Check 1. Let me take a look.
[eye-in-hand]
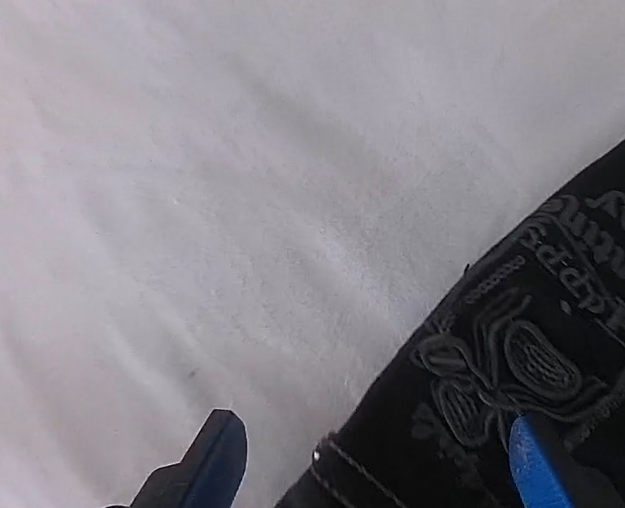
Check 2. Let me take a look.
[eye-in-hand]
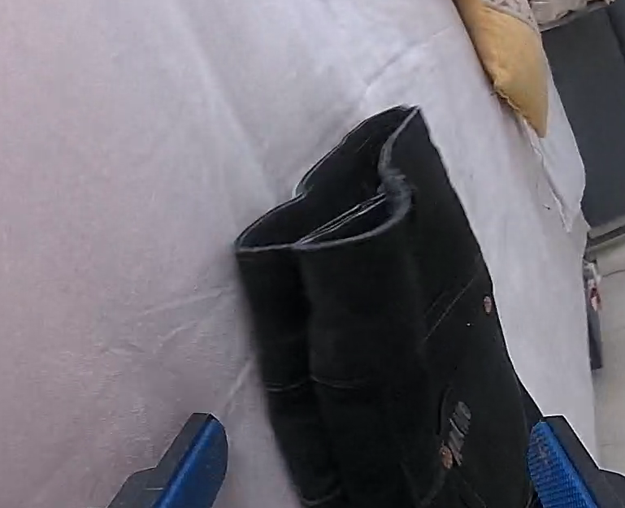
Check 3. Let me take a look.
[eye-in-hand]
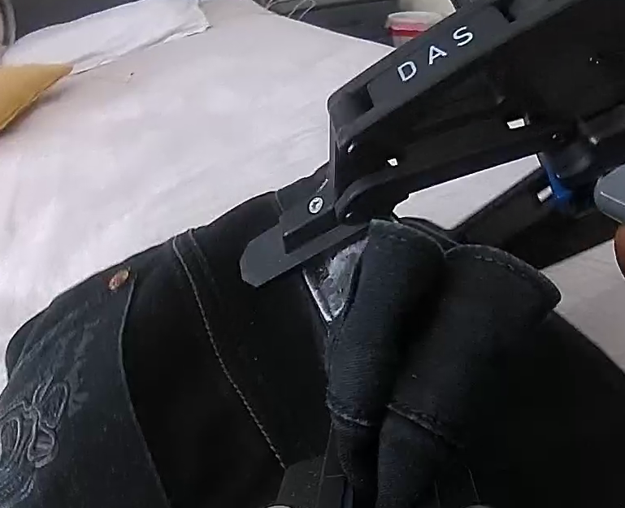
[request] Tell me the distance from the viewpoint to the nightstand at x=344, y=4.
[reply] Around 180.7 cm.
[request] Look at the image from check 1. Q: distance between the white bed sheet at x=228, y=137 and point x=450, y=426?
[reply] Around 13.5 cm.
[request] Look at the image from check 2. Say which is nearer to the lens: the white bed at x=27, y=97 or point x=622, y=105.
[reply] The white bed at x=27, y=97.
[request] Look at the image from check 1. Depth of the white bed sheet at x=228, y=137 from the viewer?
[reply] Around 19.4 cm.
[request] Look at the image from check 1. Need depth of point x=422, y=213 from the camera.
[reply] Around 17.1 cm.
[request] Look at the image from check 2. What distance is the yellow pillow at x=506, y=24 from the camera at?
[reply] Around 87.4 cm.
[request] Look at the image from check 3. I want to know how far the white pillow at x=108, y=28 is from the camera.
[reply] Around 138.7 cm.
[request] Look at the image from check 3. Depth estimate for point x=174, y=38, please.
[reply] Around 134.1 cm.
